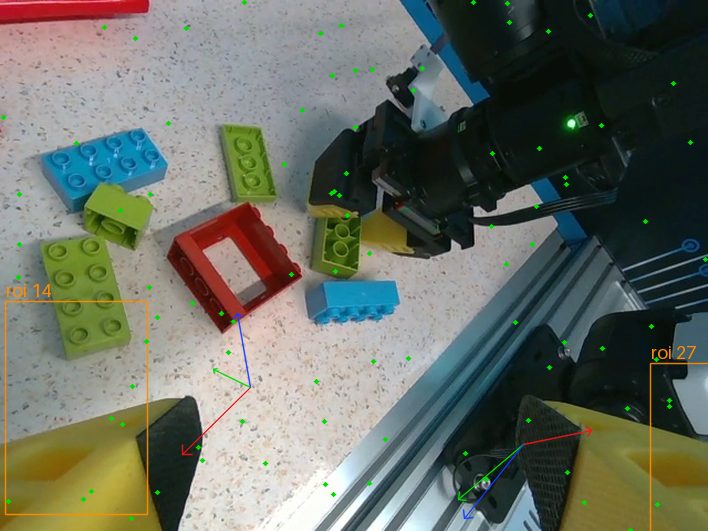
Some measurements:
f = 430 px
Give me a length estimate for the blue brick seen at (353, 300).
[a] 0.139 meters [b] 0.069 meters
b
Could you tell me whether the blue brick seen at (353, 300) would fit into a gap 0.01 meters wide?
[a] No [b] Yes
a
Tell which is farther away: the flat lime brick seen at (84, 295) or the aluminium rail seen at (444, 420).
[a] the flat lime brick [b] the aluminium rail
b
